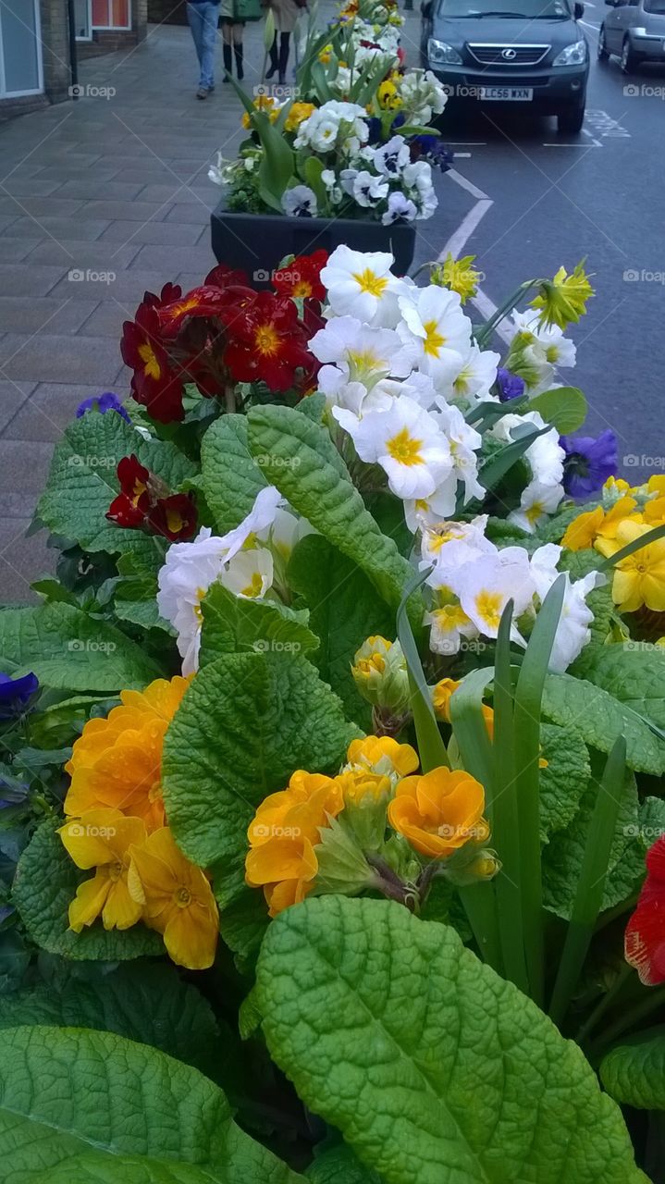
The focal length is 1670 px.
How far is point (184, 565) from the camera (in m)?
0.760
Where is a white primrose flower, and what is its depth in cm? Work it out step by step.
Location: (203, 573)
Edges: (172, 622), (266, 486)
Span in the image = sqrt((266 - 172)**2 + (622 - 486)**2) = 165 px
Actual span ~ 7.6 cm
Depth = focal length * actual span / span in the image = 1670 * 7.6 / 165 = 76.9 cm
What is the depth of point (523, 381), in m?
1.115
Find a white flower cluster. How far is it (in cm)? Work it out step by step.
Location: (402, 381)
Edges: (346, 246), (452, 514)
Span in the image = sqrt((452 - 346)**2 + (514 - 246)**2) = 288 px
Actual span ~ 14.9 cm
Depth = focal length * actual span / span in the image = 1670 * 14.9 / 288 = 86.4 cm
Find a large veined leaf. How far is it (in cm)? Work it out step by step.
Location: (245, 749)
Edges: (183, 849), (301, 658)
Span in the image = sqrt((301 - 183)**2 + (849 - 658)**2) = 225 px
Actual span ~ 9.1 cm
Depth = focal length * actual span / span in the image = 1670 * 9.1 / 225 = 67.5 cm
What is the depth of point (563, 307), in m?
1.080
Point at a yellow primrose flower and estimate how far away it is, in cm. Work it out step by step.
Location: (126, 755)
Edges: (77, 816), (165, 679)
Span in the image = sqrt((165 - 77)**2 + (816 - 679)**2) = 163 px
Actual span ~ 6.8 cm
Depth = focal length * actual span / span in the image = 1670 * 6.8 / 163 = 69.7 cm
